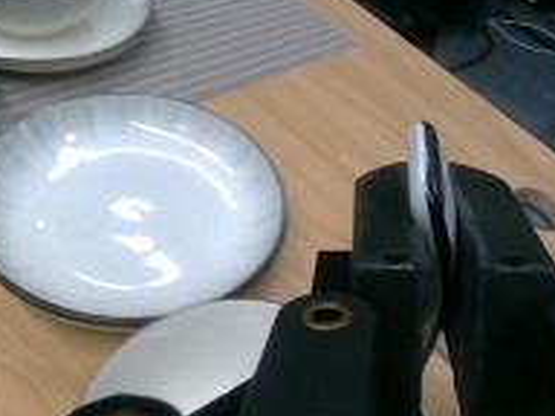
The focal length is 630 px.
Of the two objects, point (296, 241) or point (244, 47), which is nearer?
point (296, 241)

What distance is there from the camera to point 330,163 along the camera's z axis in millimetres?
494

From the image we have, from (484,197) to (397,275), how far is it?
0.081ft

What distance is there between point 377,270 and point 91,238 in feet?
1.125

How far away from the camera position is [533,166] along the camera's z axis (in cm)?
54.4

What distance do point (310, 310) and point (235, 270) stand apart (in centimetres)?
30.8

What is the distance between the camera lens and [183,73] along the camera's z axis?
533 millimetres

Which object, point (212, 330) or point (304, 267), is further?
point (304, 267)

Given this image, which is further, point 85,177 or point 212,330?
point 85,177

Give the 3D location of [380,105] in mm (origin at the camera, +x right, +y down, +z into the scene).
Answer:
(94, -93, 559)

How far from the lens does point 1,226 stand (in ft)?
1.229

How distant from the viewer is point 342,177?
48.6 cm

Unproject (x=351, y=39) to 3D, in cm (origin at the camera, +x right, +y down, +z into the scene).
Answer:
(7.5, -17.0, 62.4)

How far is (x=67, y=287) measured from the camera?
36.6 centimetres

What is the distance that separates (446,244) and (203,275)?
302 millimetres

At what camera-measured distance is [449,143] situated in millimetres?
544

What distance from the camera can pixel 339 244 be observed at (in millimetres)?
441
